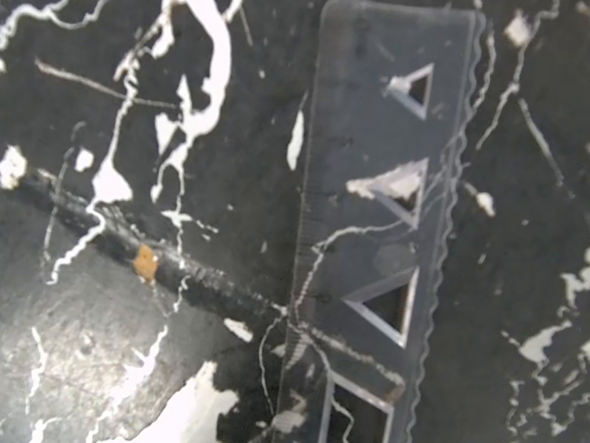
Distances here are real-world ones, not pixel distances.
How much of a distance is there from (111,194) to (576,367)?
10.9 cm

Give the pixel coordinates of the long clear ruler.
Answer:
(377,261)

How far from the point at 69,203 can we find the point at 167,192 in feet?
0.070

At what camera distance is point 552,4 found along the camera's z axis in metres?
0.097

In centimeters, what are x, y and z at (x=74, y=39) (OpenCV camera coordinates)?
(-4.4, -3.3, 9.5)

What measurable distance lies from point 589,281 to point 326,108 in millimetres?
67

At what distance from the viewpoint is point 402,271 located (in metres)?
0.100

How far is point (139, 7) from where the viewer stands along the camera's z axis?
95 millimetres

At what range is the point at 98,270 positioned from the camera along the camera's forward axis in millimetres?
98

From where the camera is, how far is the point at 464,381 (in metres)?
0.103

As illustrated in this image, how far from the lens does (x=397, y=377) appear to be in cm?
10.2

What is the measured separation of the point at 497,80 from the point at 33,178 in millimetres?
98

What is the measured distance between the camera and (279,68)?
9.6 cm

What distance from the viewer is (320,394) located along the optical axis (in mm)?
102

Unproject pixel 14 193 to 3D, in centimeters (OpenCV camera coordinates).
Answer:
(-6.0, -0.5, 9.6)
